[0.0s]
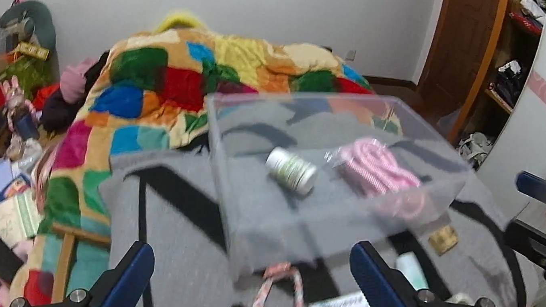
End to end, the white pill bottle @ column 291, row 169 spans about 2.2 in.
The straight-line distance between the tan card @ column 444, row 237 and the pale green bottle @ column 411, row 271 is 2.8 in.
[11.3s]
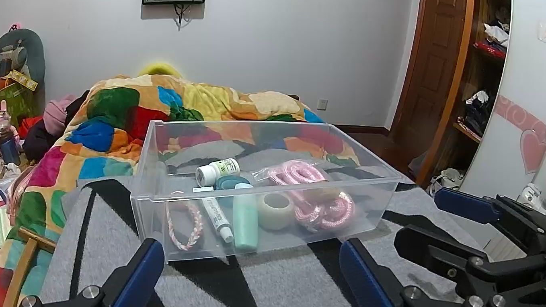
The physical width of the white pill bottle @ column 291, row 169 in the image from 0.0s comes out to 1.4 in.
